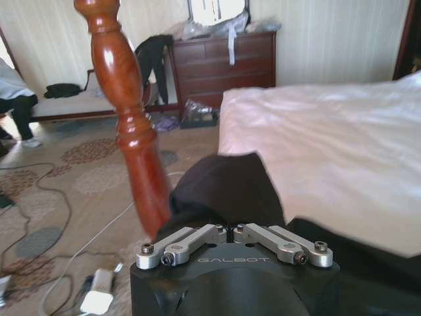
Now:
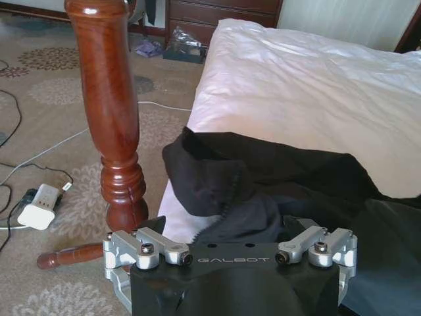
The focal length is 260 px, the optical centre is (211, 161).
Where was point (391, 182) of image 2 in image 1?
[402, 218]
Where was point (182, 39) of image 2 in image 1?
[194, 108]
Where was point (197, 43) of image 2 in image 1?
[208, 109]
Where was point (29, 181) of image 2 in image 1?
[86, 268]
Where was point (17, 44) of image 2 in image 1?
[59, 146]
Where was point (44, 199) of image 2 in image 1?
[101, 283]
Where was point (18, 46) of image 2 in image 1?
[60, 148]
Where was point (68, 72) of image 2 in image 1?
[102, 161]
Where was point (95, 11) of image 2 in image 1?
[136, 142]
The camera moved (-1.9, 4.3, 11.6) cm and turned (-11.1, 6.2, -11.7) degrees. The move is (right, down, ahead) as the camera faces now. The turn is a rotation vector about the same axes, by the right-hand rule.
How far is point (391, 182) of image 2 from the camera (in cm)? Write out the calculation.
In image 1: (402, 218)
Lens distortion: small
Without the rotation = (402, 218) rotated by (11.1, -6.2, 11.7) degrees = (348, 196)
Disparity in x = 348 - 391 = -43 px
Pixels from centre = 348 - 211 = 137 px
Depth = (focal length × move right - pixels from centre × move ahead) / disparity = (260 × (-1.9) - 137 × 11.6) / (-43) = (-494 - 1589.2) / (-43) = -2083.2 / (-43) = 48.4 cm
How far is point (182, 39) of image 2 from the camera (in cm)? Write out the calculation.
In image 1: (194, 108)
Lens distortion: small
Without the rotation = (194, 108) rotated by (11.1, -6.2, 11.7) degrees = (181, 46)
Disparity in y = 46 - 39 = 7 px, too small to triangulate
Depth by eye ≈ 272.9 cm
